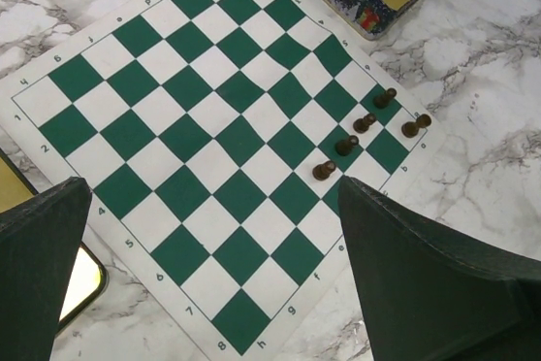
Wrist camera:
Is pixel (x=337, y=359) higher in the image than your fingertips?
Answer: no
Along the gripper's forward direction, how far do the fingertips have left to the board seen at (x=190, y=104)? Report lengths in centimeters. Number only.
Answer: 20.1
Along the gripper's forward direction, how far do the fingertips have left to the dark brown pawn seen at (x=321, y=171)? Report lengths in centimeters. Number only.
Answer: 14.6
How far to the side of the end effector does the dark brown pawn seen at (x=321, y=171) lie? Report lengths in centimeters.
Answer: 9.2 to the right
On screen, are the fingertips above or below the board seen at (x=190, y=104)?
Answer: below
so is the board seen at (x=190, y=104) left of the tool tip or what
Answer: yes
